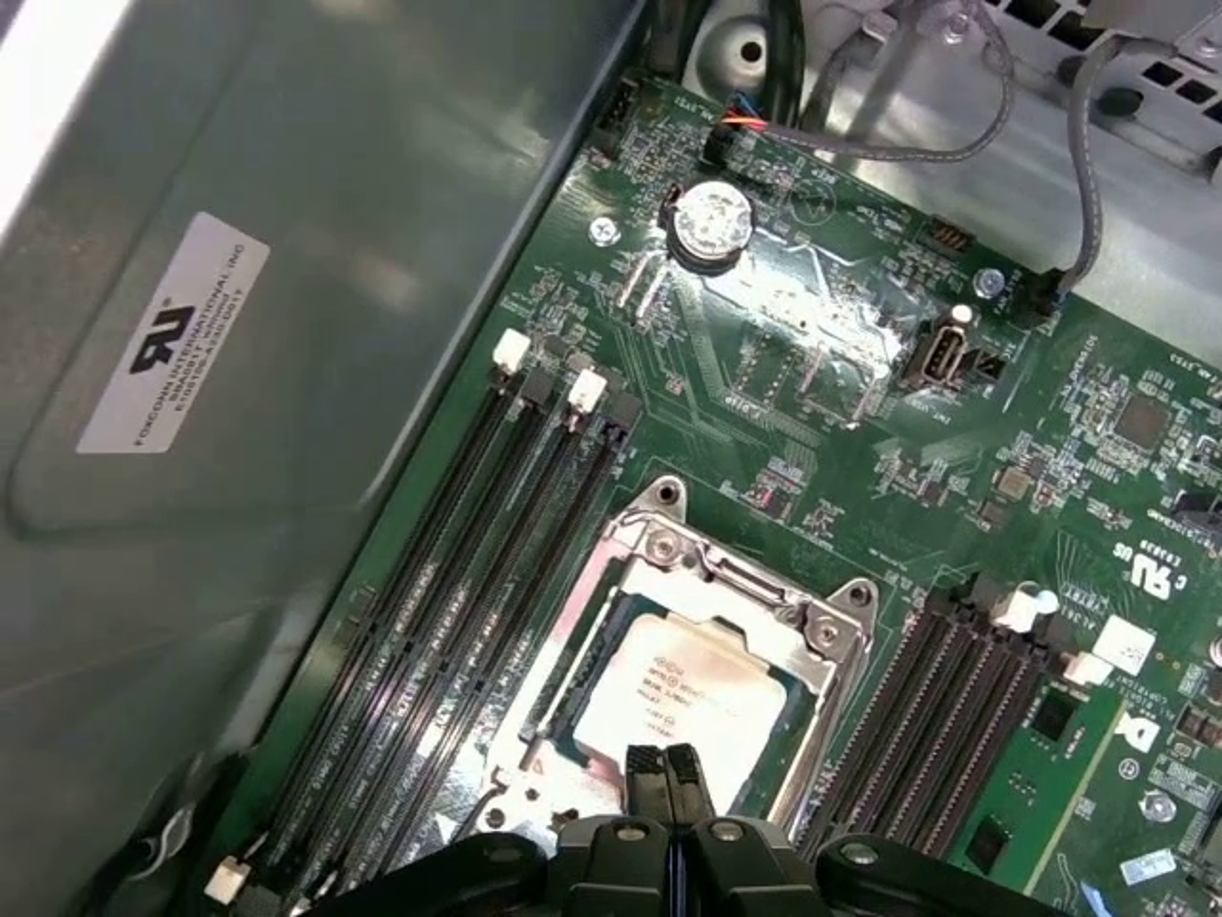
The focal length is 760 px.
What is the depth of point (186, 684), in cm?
14.5
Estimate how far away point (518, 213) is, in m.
0.19
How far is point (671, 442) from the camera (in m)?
0.20
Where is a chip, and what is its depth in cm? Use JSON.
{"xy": [1142, 419], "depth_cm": 19.4}
